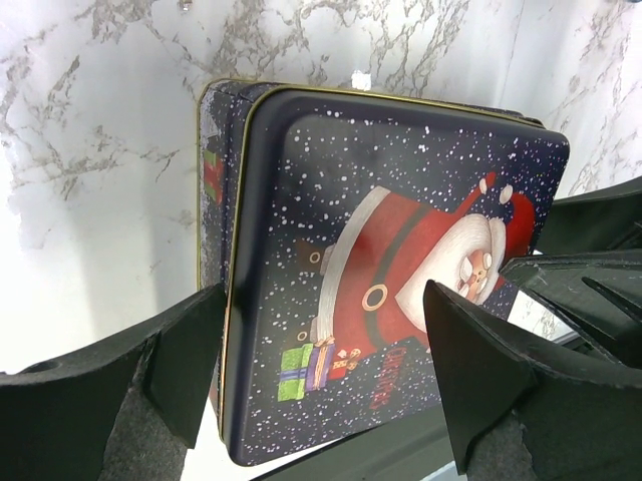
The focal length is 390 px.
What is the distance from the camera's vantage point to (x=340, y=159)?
5.21 inches

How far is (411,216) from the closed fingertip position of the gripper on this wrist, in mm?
48

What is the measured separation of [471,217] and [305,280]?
0.085 m

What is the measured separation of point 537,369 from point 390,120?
95mm

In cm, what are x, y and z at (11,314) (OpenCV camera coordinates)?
(-13.2, 3.0, 16.2)

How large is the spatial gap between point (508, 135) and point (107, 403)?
17.1 cm

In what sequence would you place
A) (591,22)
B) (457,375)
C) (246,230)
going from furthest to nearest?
(591,22)
(246,230)
(457,375)

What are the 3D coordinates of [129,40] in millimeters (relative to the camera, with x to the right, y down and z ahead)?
(-74, -76, 146)

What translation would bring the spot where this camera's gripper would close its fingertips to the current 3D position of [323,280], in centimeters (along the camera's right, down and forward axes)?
(0.0, -0.4, 0.2)

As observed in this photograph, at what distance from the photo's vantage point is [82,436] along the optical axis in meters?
0.064

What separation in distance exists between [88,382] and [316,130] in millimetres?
91

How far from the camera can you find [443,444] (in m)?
0.414

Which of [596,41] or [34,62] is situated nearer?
[34,62]

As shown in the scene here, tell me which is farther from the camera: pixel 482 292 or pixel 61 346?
pixel 482 292

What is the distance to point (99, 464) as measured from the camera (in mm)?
71

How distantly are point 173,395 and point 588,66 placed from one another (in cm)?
35.2

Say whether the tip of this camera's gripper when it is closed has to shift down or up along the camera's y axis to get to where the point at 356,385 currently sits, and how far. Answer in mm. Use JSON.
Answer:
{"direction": "down", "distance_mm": 51}

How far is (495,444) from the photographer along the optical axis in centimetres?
8.5

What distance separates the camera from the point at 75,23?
13.7 centimetres

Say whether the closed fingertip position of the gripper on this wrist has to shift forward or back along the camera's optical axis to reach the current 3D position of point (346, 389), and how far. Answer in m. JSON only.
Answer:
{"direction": "forward", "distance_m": 0.038}

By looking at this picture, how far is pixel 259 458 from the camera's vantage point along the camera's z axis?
0.180 metres

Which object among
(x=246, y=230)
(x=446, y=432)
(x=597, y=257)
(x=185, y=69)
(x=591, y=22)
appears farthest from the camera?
(x=446, y=432)

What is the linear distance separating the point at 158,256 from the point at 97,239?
0.027 m

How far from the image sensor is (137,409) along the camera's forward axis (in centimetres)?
8.1

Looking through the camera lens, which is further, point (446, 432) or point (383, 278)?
point (446, 432)

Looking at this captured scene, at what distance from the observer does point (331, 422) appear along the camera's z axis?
0.634ft

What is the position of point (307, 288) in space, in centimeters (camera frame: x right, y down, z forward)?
(-0.7, 1.7, 14.9)
